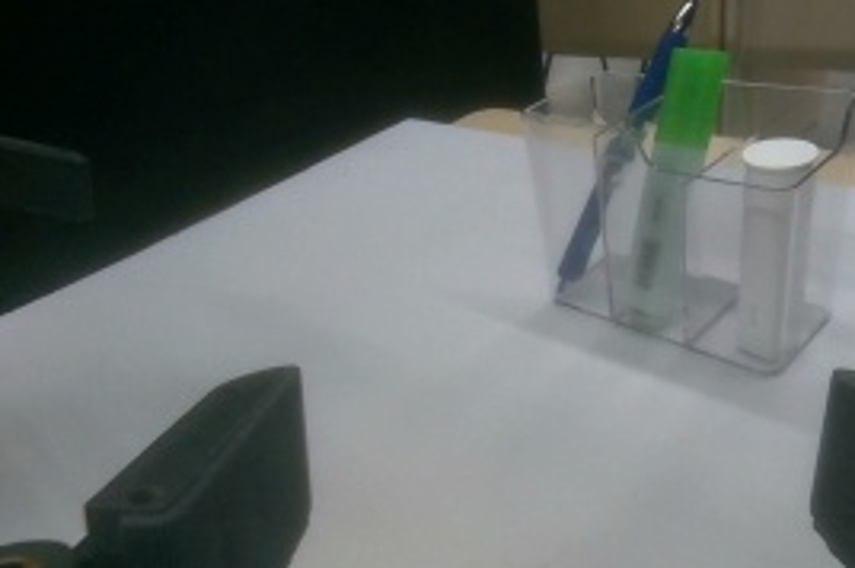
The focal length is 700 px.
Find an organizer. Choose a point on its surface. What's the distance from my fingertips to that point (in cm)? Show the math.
Where the fingertips would meet: at (551, 398), depth ≈ 11.2 cm
Organizer: at (693, 253), depth ≈ 28.4 cm
Ahead = object depth - fingertip depth = 28.4 - 11.2 = 17.2 cm
Right of the fingertips ≈ 7.2 cm
Down from the fingertips ≈ -4.9 cm
Distance = √(ahead² + right² + down²) = √(17.2² + 7.2² + (-4.9)²) = 19.3 cm
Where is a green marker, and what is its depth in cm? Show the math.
Position in the image: (693, 97)
Edge pixels: (647, 326), (700, 50)
Span in pixels = √((700 - 647)² + (326 - 50)²) = 281 px
Physical span ≈ 12.0 cm
Depth = focal length × physical span / span in pixels = 700 × 12.0 / 281 = 29.9 cm
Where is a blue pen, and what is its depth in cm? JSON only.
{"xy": [677, 30], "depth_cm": 29.9}
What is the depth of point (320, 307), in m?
0.408
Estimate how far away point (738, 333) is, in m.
0.293
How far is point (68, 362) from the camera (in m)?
0.404
